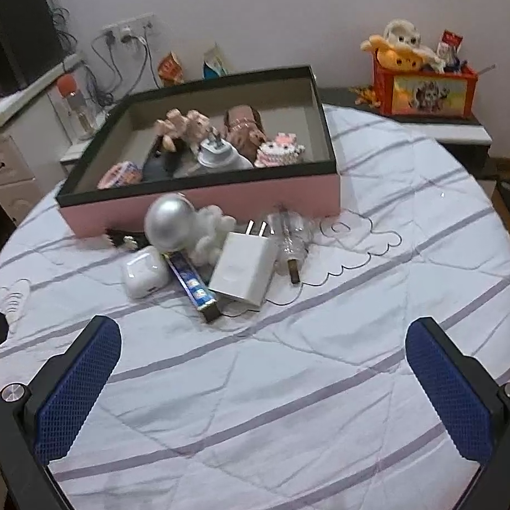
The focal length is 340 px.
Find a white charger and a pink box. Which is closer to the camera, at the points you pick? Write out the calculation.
White charger: pixel (244, 267), depth ≈ 25.0 cm
Pink box: pixel (284, 97), depth ≈ 46.0 cm
Compare the depths: 25.0 < 46.0
Closer: white charger
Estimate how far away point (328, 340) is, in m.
0.223
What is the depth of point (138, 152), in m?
0.441
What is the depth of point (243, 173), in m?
0.283
